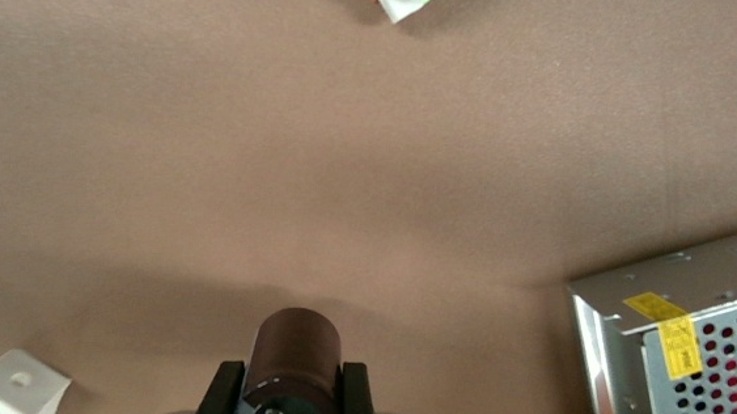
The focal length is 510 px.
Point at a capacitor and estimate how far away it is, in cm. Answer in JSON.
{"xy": [295, 383], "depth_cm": 13.3}
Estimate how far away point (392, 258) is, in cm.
18.7
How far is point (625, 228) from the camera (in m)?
0.18
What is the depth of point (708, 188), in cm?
18.0
